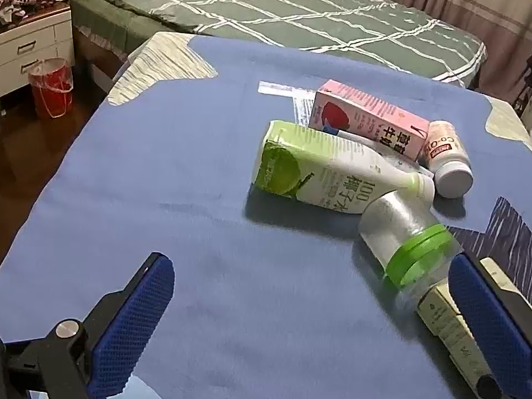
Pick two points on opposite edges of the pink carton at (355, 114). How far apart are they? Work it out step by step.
Actual span ≈ 12.4 cm
Edge pixels: (314, 101), (426, 137)
Span in the image = √((426 - 314)² + (137 - 101)²) = 118 px
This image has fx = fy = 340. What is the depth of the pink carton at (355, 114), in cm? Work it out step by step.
Depth = focal length · actual span / span in the image = 340 · 12.4 / 118 = 35.7 cm
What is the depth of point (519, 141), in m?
0.48
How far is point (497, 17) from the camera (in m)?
2.44
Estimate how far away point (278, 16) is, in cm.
138.6
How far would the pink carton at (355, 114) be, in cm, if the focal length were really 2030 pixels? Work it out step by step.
Depth = focal length · actual span / span in the image = 2030 · 12.4 / 118 = 213.3 cm
